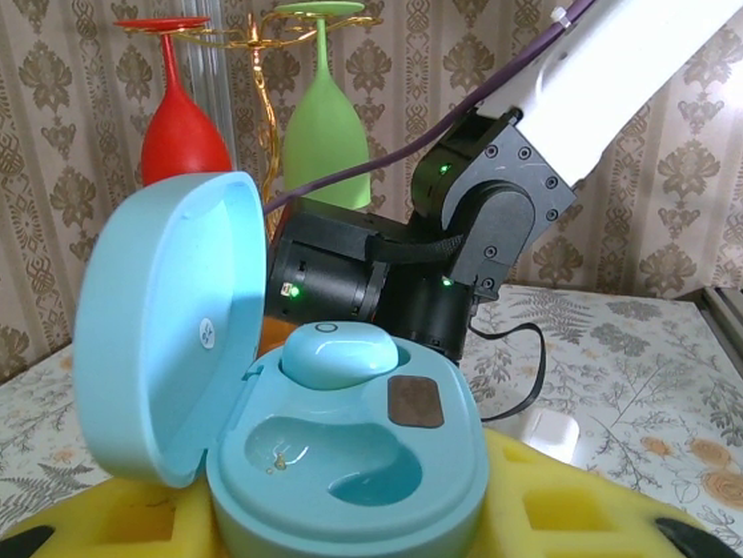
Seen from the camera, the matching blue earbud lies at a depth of 88 millimeters.
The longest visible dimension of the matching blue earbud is 20 millimeters.
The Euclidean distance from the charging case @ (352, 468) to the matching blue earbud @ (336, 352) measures 21 millimeters.
